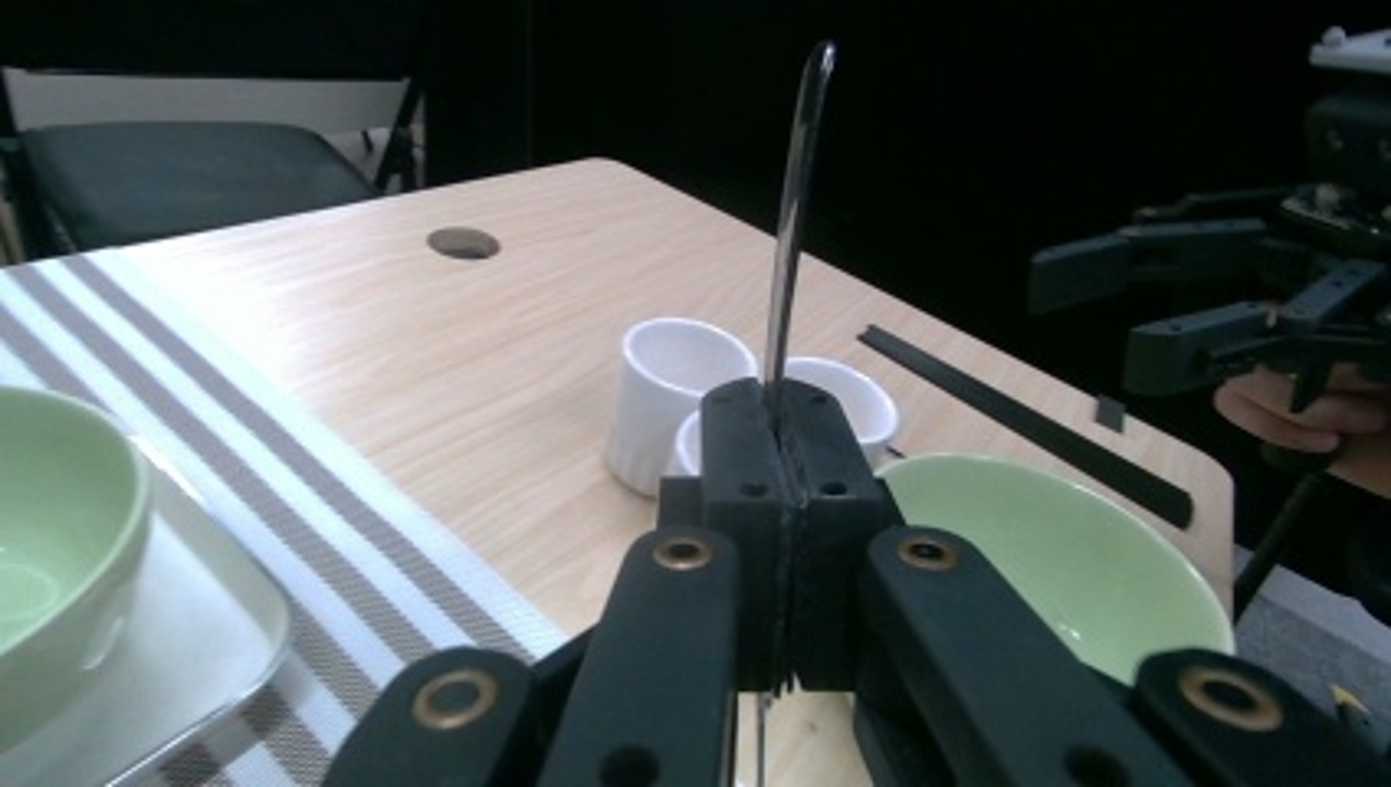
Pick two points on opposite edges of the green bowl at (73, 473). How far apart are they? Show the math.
Physical size ≈ 8.6 cm
Edge pixels: (75, 401), (75, 693)
Size in pixels = 693 - 401 = 292 px
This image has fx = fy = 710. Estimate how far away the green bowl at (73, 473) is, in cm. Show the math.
Depth = focal length * physical size / size in pixels = 710 * 8.6 / 292 = 20.9 cm
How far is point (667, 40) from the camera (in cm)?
132.6
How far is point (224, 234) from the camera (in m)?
0.441
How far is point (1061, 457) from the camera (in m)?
0.462
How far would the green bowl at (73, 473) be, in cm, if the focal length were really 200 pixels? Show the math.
Depth = focal length * physical size / size in pixels = 200 * 8.6 / 292 = 5.9 cm
